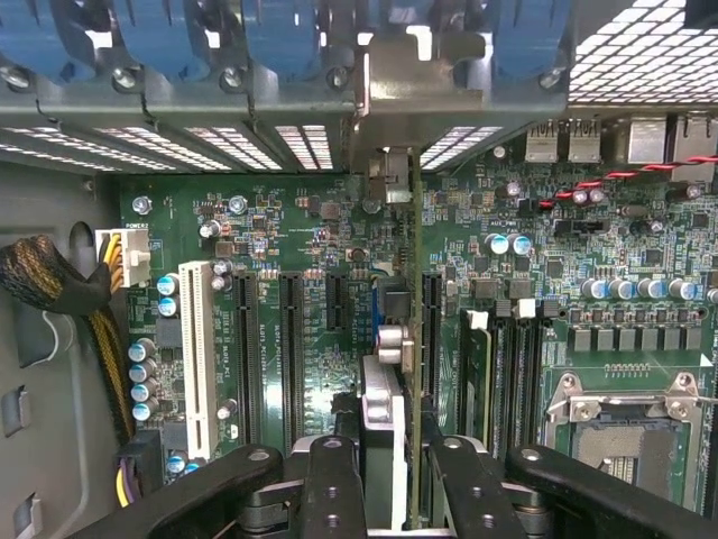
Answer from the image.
> how far is the motherboard located at (270,241) from point (310,85) in real life
about 117 mm
> For this image, determine the depth of point (128,292).
about 196 mm
> How big is the depth gap between point (620,357) and point (227,165)?
about 39 mm
> Looking at this photo, what's the depth of the motherboard located at (270,241)?
about 195 mm
> Identify whichever of point (322,425) and point (30,87) lies farther from the camera.
point (322,425)
